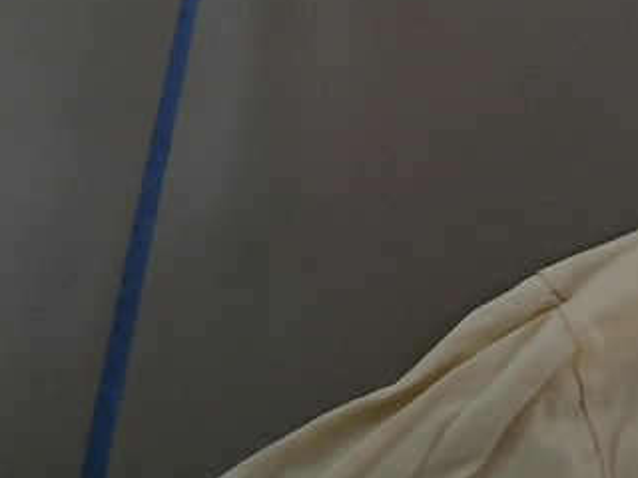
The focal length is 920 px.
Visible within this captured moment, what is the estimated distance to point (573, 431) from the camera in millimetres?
308

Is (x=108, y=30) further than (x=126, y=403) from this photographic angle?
Yes

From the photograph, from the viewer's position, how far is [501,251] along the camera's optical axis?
0.348m

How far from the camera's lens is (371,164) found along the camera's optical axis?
1.254 feet

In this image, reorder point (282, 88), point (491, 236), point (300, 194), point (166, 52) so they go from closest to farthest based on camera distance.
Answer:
point (491, 236) < point (300, 194) < point (282, 88) < point (166, 52)

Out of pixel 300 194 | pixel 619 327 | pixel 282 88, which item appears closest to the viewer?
pixel 619 327

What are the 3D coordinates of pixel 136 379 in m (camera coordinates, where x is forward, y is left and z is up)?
(0.369, 0.070, -0.054)

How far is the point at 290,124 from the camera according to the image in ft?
1.324

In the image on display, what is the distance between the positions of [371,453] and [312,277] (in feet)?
0.250

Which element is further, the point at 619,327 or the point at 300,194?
the point at 300,194

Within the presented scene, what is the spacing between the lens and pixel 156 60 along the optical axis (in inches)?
17.49

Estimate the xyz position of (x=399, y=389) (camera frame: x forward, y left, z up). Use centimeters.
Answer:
(32.9, -2.9, -5.3)

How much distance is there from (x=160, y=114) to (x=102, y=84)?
1.57 inches

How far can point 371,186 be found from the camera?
377mm

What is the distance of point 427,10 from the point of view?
41.1cm

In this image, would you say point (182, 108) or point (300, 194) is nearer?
point (300, 194)

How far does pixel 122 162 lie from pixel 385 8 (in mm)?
138

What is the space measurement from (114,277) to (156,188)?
43 millimetres

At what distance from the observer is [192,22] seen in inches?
17.71

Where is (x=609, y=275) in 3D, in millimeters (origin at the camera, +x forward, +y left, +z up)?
(323, -103, -13)

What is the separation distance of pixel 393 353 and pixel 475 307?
0.114 feet

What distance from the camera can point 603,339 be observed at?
1.039 feet

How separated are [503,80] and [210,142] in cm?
13.1
